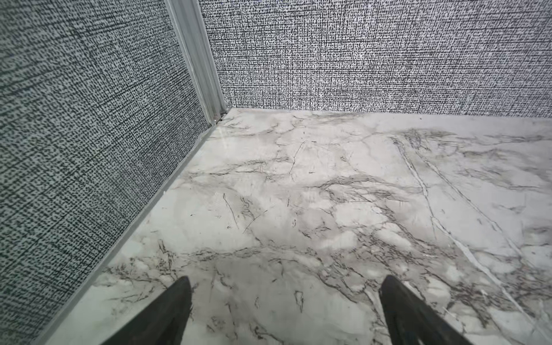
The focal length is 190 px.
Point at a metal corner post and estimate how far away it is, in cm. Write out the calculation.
Pixel: (185, 11)
Endpoints: (186, 63), (212, 54)
Size in the image = √((212 − 186)² + (63 − 54)²) = 28 px
True size ≈ 5.7 cm
Distance from the camera = focal length × true size / size in the image = 190 × 5.7 / 28 = 38.7 cm
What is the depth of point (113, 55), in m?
0.269
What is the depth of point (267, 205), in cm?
25.0
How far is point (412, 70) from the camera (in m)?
0.375
